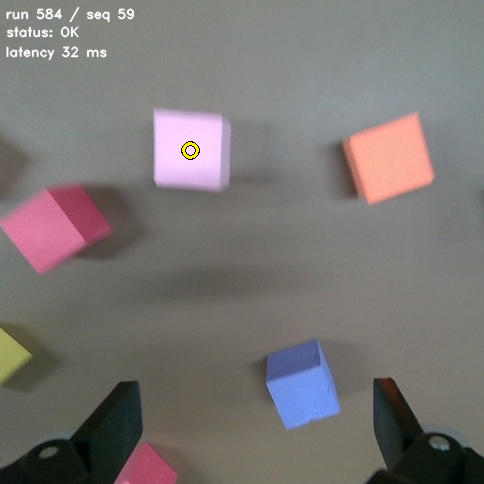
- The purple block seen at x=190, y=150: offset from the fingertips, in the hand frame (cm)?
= 6.8 to the left / 11.5 up / 19.5 forward
